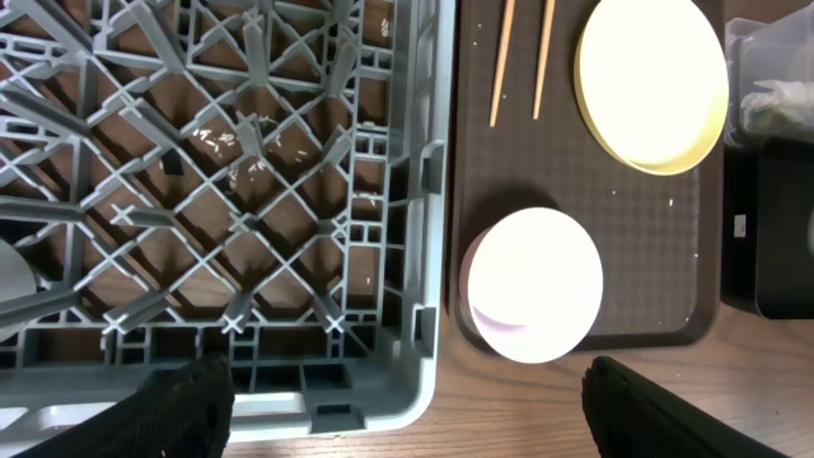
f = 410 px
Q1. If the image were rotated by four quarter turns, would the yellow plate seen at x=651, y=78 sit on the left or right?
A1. Right

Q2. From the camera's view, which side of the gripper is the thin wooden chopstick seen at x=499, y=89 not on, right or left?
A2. Left

